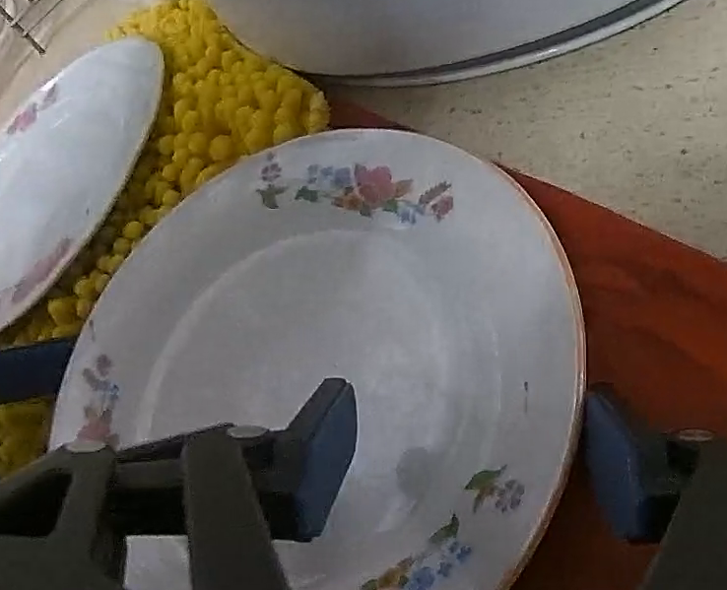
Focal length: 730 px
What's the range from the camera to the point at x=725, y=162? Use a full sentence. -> The point at x=725, y=162 lies at roughly 7.1 inches from the camera.
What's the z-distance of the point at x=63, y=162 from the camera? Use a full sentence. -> As far as I can tell, the point at x=63, y=162 is 13.0 inches from the camera.
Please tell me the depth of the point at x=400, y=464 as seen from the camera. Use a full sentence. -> The distance between the lens and the point at x=400, y=464 is 6.9 inches.
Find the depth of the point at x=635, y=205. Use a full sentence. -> Along the camera's viewing axis, the point at x=635, y=205 is 7.4 inches out.
